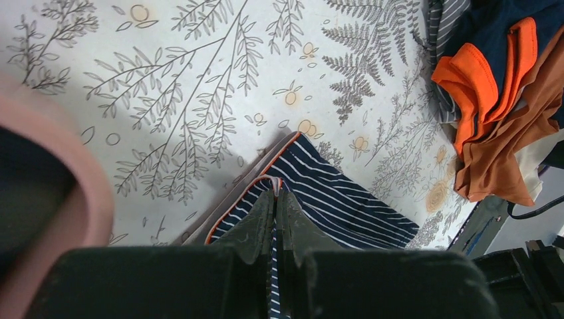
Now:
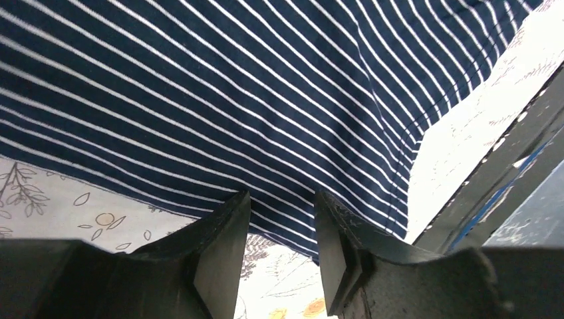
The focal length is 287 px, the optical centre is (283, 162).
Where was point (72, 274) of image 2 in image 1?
on the gripper
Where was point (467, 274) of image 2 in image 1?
on the gripper
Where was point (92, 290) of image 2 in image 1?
on the gripper
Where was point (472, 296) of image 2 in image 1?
on the gripper
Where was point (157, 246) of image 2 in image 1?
on the gripper
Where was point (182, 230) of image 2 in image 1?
on the gripper
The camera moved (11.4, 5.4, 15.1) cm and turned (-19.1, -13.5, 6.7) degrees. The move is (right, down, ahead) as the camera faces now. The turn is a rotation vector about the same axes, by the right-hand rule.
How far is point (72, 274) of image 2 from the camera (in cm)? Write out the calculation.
Match in image 1: it moves with the camera, so can't triangulate
Estimated depth: about 3.2 cm
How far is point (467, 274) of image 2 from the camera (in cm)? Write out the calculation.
Match in image 1: it moves with the camera, so can't triangulate
Estimated depth: about 3.1 cm
